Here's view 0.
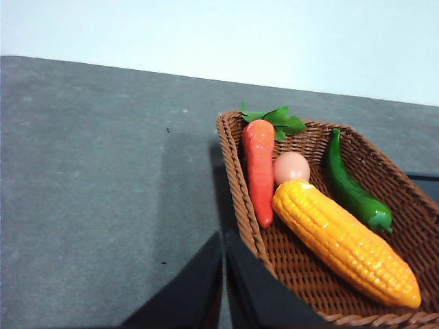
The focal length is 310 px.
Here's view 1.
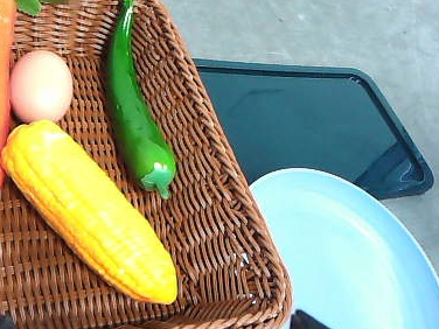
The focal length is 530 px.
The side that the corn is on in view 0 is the right.
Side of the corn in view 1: left.
